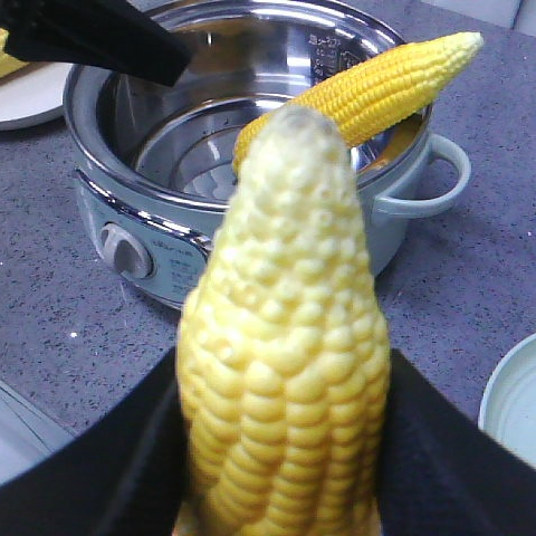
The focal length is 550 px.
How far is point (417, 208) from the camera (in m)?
0.323
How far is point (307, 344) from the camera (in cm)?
8.7
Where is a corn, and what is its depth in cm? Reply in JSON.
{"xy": [283, 334], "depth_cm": 8.7}
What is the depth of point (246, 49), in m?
0.447
